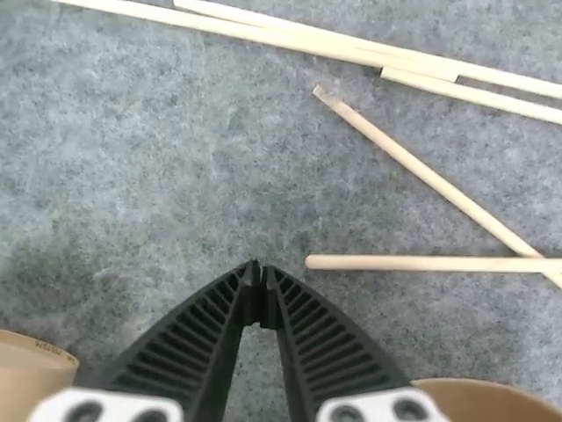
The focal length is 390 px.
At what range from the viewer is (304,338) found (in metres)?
0.10

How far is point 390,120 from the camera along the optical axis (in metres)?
0.17

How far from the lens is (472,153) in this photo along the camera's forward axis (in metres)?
0.18

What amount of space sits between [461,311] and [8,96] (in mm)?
210

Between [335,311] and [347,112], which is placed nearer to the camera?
[335,311]

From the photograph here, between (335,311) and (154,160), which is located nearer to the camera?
(335,311)

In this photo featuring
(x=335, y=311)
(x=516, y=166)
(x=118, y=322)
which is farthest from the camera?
(x=516, y=166)

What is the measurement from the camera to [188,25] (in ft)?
0.57

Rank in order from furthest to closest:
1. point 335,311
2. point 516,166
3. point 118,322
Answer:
point 516,166 > point 118,322 > point 335,311

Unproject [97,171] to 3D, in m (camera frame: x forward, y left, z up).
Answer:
(0.164, 0.080, 0.016)

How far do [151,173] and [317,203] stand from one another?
70mm

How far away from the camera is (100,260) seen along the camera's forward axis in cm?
15.8

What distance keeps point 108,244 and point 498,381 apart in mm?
169

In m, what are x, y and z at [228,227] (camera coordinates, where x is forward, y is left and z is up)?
(0.163, 0.025, -0.007)

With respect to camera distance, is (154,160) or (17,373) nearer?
(17,373)

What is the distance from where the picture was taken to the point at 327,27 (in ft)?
0.59

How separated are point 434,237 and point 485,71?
79 mm

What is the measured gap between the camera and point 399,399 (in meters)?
0.08

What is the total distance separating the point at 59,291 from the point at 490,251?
177mm

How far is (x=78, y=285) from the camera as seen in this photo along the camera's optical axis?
15.6 centimetres

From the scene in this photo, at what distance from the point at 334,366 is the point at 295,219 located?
8.5cm

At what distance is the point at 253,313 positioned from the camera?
0.13 m

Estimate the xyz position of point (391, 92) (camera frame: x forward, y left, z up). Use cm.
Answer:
(17.7, -4.5, 5.3)
